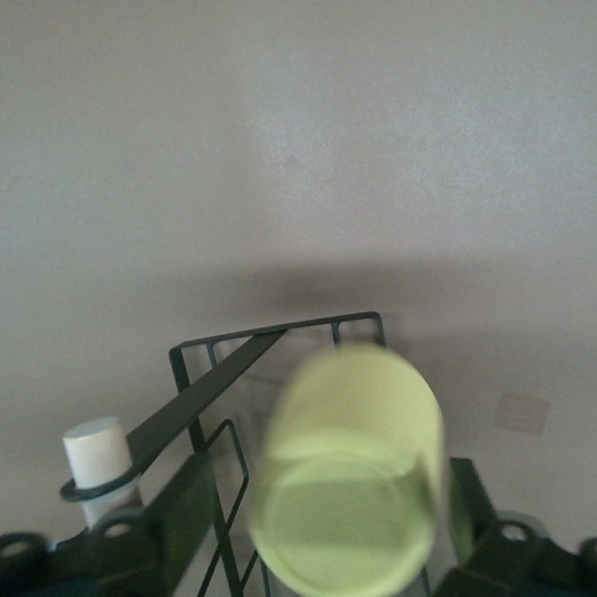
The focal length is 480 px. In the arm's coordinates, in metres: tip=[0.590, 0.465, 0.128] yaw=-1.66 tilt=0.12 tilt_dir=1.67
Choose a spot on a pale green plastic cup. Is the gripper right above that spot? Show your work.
Pale green plastic cup: at (345, 488)
Spot straight below the gripper: (334, 475)
Error right in the image: about 0.007 m
Error up in the image: about 0.006 m (measured parallel to the ground, though from here the point appears below the landing spot)
Image right, in the arm's axes = (cos(yaw), sin(yaw)) = (cos(-1.66), sin(-1.66)) = (-0.089, -0.996)
Image up, in the arm's axes = (-sin(yaw), cos(yaw)) = (0.996, -0.089)
Move = error right * image right + error up * image up = 0.007 * (-0.089, -0.996) + 0.006 * (0.996, -0.089) = (0.005, -0.008) m
Goal = tip + move = (0.590, 0.465) + (0.005, -0.008) = (0.595, 0.457) m
Distance to move = sqrt(0.005^2 + (-0.008)^2) = 0.009 m
Lined up (within 0.02 m)? 0.009 < 0.02, so yes
